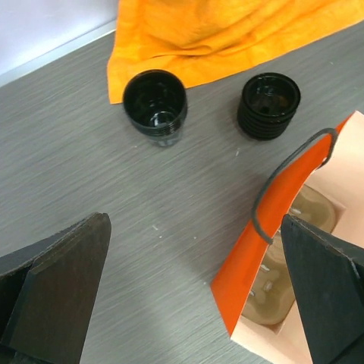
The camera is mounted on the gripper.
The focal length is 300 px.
Give an estimate of the distance between the point at x=39, y=277 and the open cup @ x=154, y=106. Answer in centimetres.
41.5 centimetres

Estimate the distance between the camera and the point at x=334, y=345. Answer in centimetres.
8.9 centimetres

So how far is the point at x=334, y=345 from the point at x=47, y=76? Answer in centimetres.
61.6 centimetres

Is the point at x=292, y=101 or the point at x=288, y=22 the nearer one?
the point at x=292, y=101

Guess how far the open cup @ x=154, y=106 is from the lens. Answer in centimetres.
47.5 centimetres

